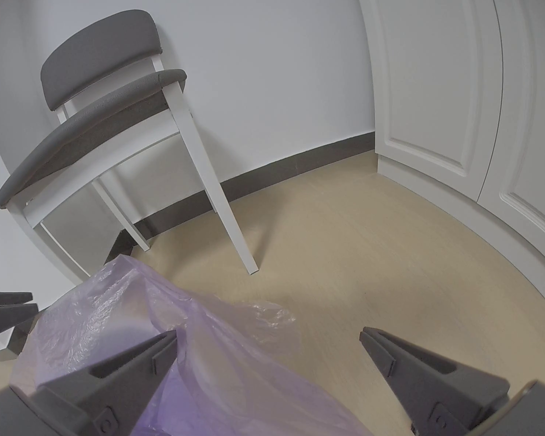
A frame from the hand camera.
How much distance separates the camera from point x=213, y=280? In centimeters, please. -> 47
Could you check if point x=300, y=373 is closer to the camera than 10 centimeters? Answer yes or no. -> no
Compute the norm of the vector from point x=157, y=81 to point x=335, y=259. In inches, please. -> 19
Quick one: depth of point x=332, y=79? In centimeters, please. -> 67
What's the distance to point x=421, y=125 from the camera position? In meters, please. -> 0.42
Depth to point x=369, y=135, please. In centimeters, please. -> 86
